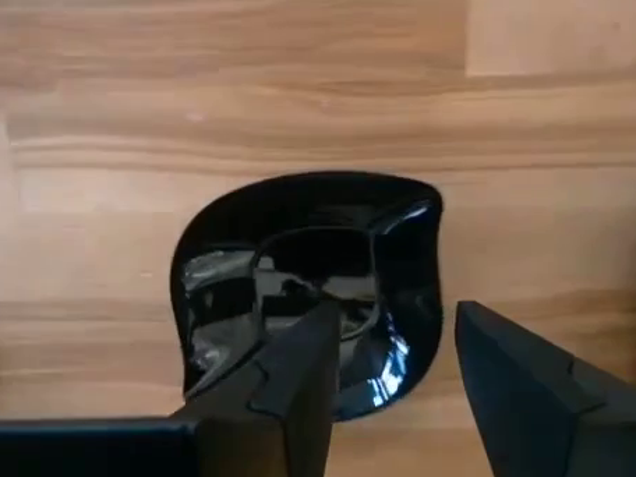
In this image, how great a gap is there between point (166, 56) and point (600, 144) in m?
0.16

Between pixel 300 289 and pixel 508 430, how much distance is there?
0.08 metres

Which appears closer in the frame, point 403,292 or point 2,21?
point 403,292

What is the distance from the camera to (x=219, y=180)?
175mm

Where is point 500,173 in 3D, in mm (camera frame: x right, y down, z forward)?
(65, -23, 156)

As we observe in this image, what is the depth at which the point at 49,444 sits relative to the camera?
0.04 metres

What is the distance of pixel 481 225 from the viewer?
0.16 metres

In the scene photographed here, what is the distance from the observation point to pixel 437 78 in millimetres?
154

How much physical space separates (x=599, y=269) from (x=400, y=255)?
0.08 metres

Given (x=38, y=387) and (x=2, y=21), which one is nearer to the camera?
(x=2, y=21)

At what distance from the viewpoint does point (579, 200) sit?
0.501ft

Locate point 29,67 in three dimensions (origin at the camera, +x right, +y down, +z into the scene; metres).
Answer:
(-0.108, -0.064, 0.179)

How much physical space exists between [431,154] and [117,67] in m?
0.12

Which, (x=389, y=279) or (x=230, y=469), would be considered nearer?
(x=230, y=469)

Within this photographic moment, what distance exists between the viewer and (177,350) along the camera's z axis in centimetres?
19.2

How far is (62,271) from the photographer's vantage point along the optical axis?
193 millimetres

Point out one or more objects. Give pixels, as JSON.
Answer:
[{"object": "rounded black mini plate", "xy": [311, 303]}]

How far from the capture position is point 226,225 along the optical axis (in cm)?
14.8
